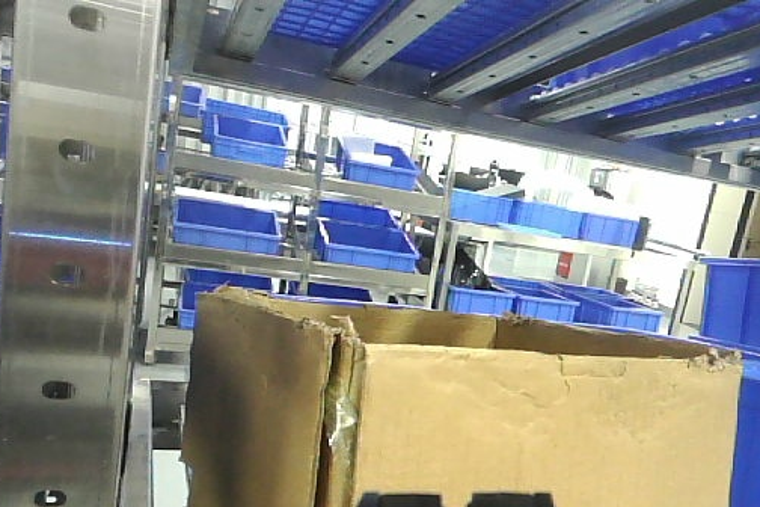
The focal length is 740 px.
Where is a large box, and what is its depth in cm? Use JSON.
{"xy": [536, 436], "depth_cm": 43.8}
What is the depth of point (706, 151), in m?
1.06
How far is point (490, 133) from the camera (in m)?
1.00
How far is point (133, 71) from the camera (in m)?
0.29
